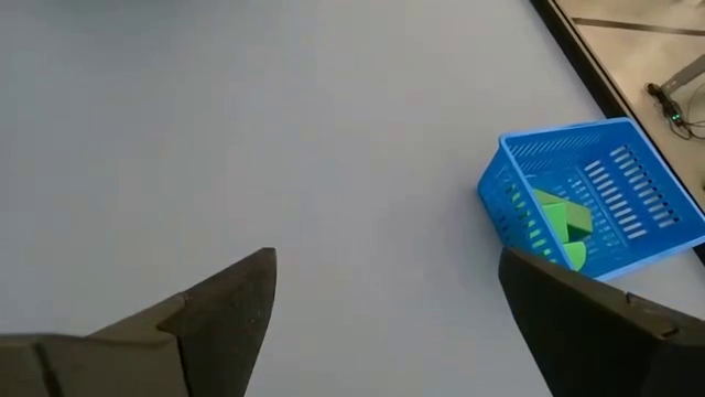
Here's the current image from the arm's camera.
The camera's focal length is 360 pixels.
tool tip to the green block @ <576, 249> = 0.203m
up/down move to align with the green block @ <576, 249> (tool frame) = 0.065m down
